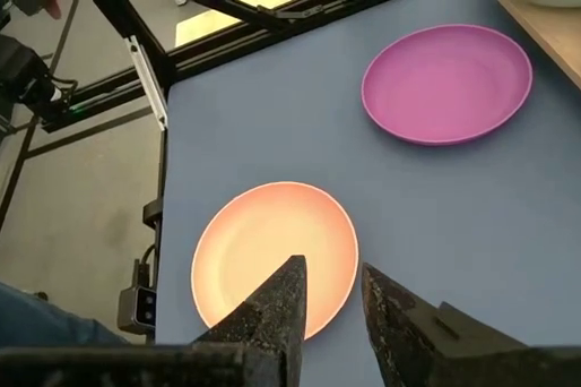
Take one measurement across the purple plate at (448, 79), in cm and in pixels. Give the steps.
Physical size ≈ 19.3 cm
Opposite edges: (362, 84), (530, 84)
Apparent size = 530 - 362 = 168 px
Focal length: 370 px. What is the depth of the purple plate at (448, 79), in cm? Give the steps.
Distance from the camera = focal length × physical size / apparent size = 370 × 19.3 / 168 = 42.5 cm
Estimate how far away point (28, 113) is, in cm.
250.0
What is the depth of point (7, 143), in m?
2.409
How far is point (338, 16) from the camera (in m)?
0.594
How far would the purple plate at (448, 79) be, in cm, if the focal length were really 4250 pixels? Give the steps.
Distance from the camera = focal length × physical size / apparent size = 4250 × 19.3 / 168 = 488.2 cm
